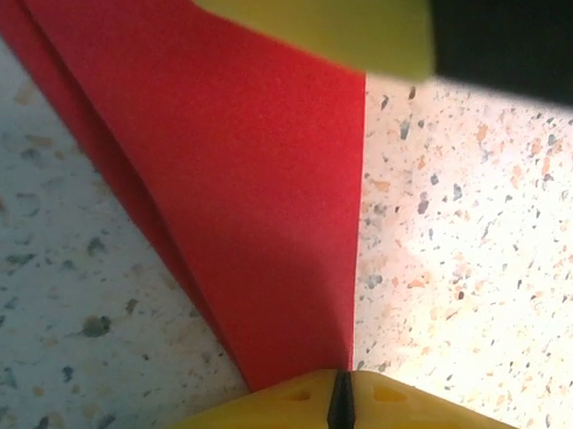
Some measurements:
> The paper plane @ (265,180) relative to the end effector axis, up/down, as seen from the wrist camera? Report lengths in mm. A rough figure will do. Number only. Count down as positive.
-46
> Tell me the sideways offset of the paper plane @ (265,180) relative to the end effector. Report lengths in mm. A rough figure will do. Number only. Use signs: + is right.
-13
